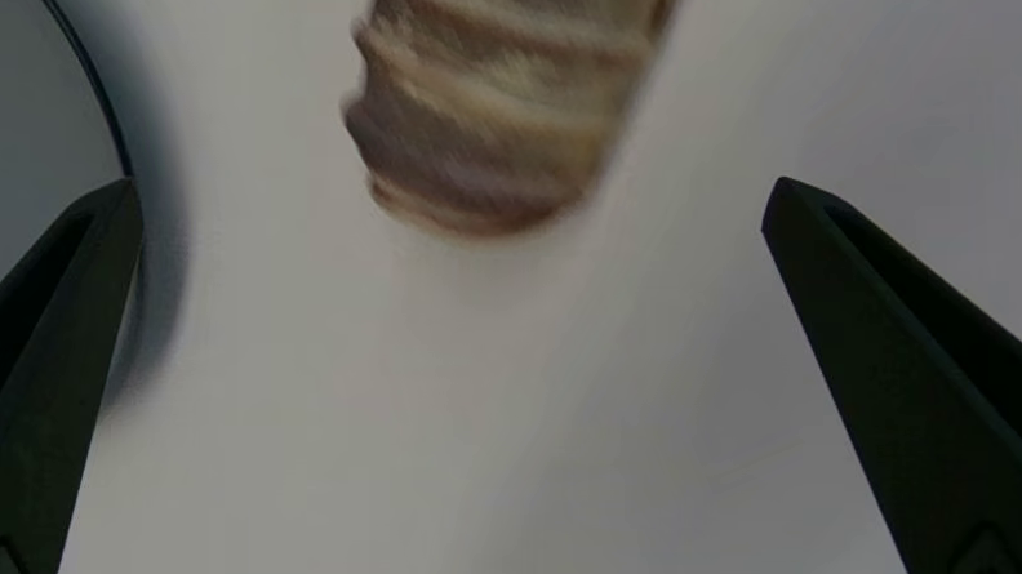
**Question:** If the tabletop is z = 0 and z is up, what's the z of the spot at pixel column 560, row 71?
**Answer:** Its height is 4.1cm.

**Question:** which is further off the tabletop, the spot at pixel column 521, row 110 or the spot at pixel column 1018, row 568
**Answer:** It's the spot at pixel column 1018, row 568.

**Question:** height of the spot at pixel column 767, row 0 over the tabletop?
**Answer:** Its height is 0.0cm.

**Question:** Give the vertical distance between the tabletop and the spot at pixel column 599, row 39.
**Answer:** It's 3.8cm up.

